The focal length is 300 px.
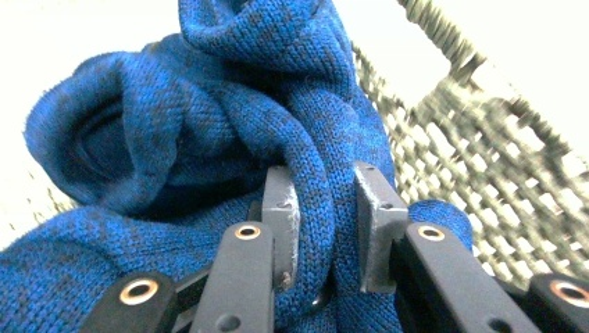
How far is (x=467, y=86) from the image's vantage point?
122mm

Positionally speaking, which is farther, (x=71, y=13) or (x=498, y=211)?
(x=71, y=13)

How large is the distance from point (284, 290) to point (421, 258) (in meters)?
0.038

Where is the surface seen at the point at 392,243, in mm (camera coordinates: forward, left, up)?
(75, -24, -19)

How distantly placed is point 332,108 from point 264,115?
0.073ft

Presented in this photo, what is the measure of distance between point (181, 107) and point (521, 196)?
0.140 meters

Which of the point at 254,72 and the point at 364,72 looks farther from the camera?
the point at 364,72

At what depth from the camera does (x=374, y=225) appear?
0.246ft

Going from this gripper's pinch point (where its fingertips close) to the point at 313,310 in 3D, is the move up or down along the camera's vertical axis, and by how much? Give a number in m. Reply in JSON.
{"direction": "down", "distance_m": 0.033}

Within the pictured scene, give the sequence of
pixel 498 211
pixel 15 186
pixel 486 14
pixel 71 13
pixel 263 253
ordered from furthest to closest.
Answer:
pixel 486 14 → pixel 71 13 → pixel 15 186 → pixel 498 211 → pixel 263 253

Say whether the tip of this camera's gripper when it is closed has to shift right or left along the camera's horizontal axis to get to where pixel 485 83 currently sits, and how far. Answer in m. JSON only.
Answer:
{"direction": "right", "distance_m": 0.064}

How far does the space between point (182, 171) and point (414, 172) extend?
0.132 meters

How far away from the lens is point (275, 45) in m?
0.084

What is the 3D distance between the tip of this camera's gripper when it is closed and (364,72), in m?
0.089

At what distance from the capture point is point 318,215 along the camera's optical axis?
3.29 inches

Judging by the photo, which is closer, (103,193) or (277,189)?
(277,189)

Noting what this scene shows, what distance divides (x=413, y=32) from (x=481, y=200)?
0.199 m

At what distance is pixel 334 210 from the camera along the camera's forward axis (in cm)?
8.9

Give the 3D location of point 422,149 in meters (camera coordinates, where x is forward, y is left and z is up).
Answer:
(0.162, -0.069, 0.009)

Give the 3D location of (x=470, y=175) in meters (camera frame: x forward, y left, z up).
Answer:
(0.145, -0.085, -0.004)

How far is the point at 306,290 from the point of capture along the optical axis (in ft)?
0.266

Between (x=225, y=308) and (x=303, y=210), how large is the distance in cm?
3.9

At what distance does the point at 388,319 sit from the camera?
0.262ft

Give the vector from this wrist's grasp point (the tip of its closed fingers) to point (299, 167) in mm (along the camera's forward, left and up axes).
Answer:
(-26, 8, 7)

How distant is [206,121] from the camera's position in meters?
0.092

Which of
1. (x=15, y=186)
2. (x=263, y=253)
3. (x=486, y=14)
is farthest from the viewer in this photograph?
(x=486, y=14)

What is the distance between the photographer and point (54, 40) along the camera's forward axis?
0.659 feet
